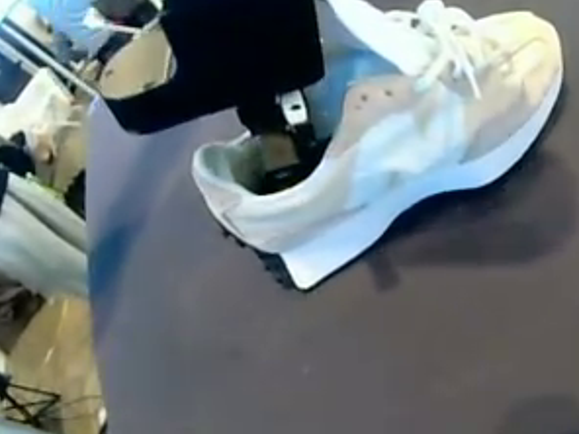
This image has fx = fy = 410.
[request] The spot at pixel (59, 161) to the spot at pixel (57, 85), how far, in cm?
[reply] 102.9
[request] Depth-wise, which is further back, the shoe @ (427, 137) or the spot at pixel (59, 161)?
[reply] spot at pixel (59, 161)
[request] Is the spot at pixel (116, 282) nearer to the camera than the spot at pixel (30, 155), or the other way round?
[reply] spot at pixel (116, 282)
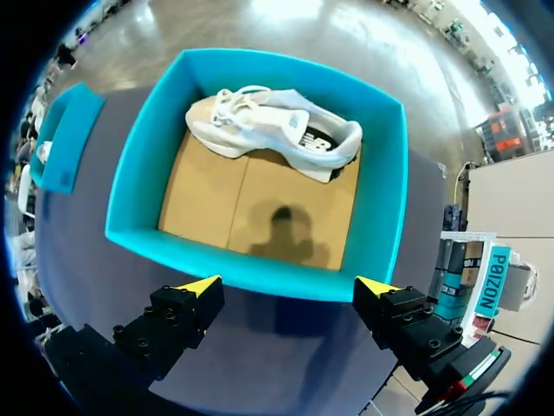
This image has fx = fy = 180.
[request] The dark grey table @ (260, 347) to the white-and-beige sneaker @ (277, 133), how far, in cm?
[reply] 38.9
[request] Depth-wise, which is further back, the white-and-beige sneaker @ (277, 133) or the dark grey table @ (260, 347)?
[reply] dark grey table
[request] Is the spot at pixel (432, 164) nearer to the camera than the spot at pixel (308, 275), or the other way round?
[reply] spot at pixel (308, 275)
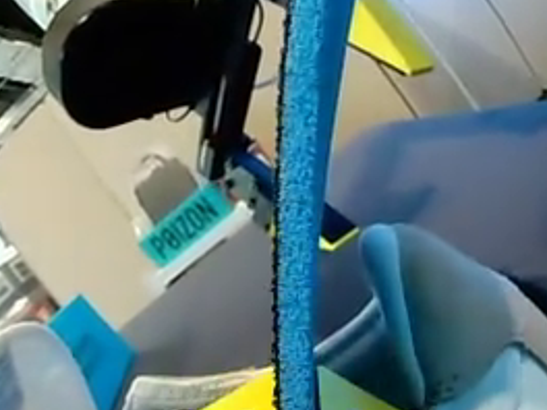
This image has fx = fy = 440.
[request] The shoe @ (481, 379) to the spot at pixel (477, 27), how far, in cm?
[reply] 247.0
[request] Depth-wise, which is further back, the shoe @ (481, 379) or the spot at pixel (210, 282)?
[reply] spot at pixel (210, 282)
[request] Is the spot at pixel (525, 264) nearer to the camera than the spot at pixel (160, 218), or the other way round?
[reply] spot at pixel (525, 264)
